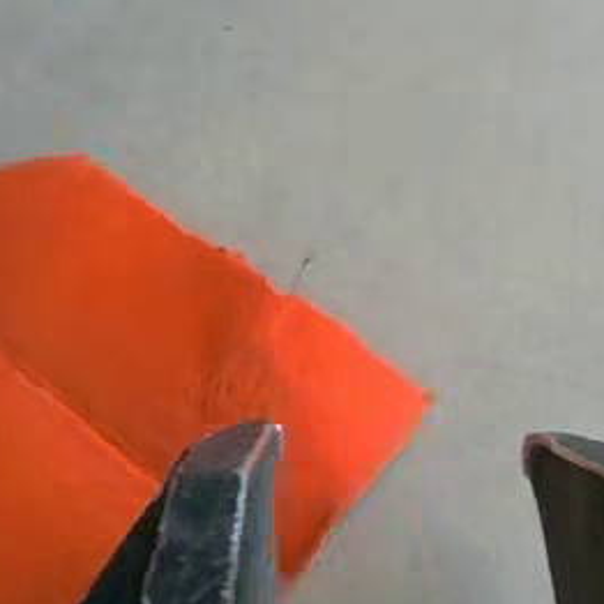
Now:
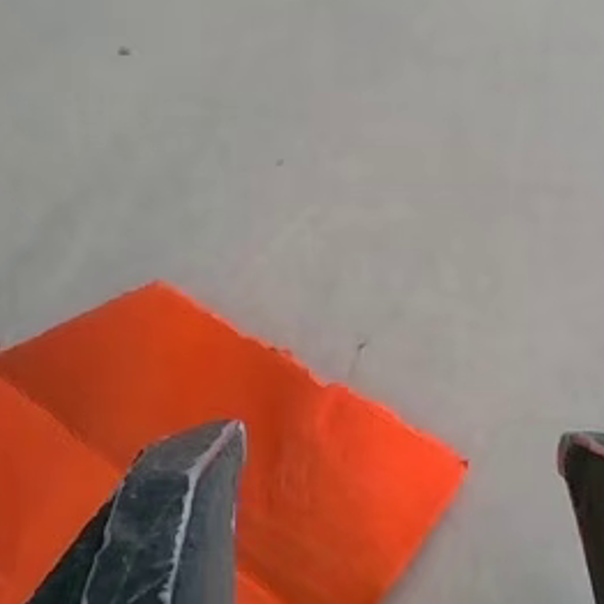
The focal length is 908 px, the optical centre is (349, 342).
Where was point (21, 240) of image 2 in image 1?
out of view
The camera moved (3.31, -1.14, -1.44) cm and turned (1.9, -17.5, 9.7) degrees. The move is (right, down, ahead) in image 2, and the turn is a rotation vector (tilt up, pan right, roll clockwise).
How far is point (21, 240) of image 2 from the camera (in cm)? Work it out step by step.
Match in image 1: out of view, so can't triangulate
Estimated depth ≈ 20.8 cm
